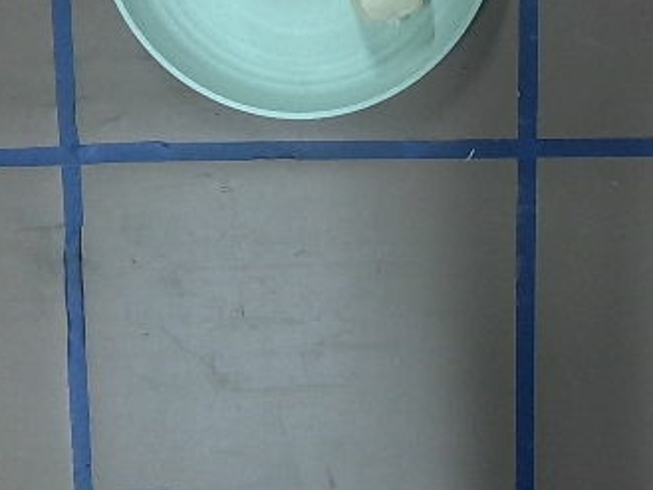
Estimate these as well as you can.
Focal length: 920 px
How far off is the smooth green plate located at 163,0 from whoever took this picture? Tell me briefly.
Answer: Looks like 0.469 m.
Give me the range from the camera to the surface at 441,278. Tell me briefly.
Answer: Maybe 0.493 m.
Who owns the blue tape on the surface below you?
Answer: I can't tell from the photo who owns the tape.
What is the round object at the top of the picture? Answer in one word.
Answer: Plate
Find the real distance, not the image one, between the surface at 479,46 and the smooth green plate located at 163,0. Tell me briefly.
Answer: ~0.165 m
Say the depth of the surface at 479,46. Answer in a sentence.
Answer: The depth is 0.470 m.
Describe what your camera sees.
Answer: I see a grey surface marked with strips of blue tape that cross to form a grid. At the top, partly cut off by the edge of the picture, is a light green round dish with a small pale object in it. The large taped section in the middle has nothing on it except some faint marks.
